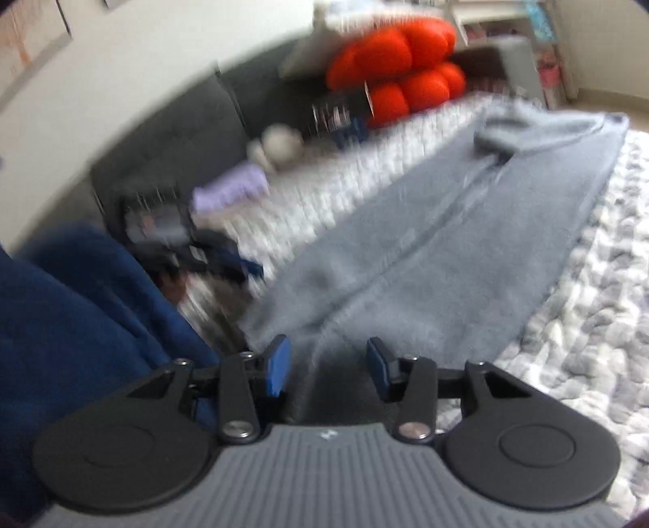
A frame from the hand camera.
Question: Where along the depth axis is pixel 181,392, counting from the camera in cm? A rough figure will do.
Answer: 7 centimeters

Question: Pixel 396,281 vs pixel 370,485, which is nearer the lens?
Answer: pixel 370,485

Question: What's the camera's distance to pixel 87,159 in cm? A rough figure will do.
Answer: 81 centimeters

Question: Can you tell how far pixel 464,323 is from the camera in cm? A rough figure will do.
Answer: 16 centimeters

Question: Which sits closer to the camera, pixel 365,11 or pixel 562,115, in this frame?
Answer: pixel 562,115

